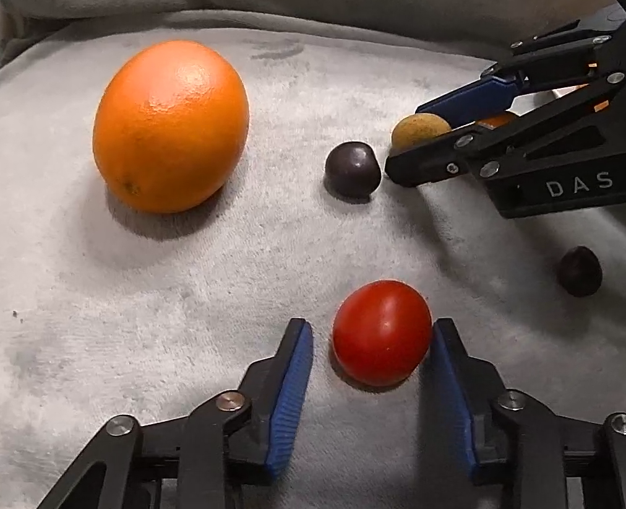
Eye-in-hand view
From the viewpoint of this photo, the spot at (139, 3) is 223 mm away.
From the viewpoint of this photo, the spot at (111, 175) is 121 mm away.
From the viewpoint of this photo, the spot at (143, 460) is 70 mm away.
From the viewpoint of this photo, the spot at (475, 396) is 79 mm away.
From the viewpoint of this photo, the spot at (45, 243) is 134 mm away.
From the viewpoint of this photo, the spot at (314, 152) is 178 mm away.
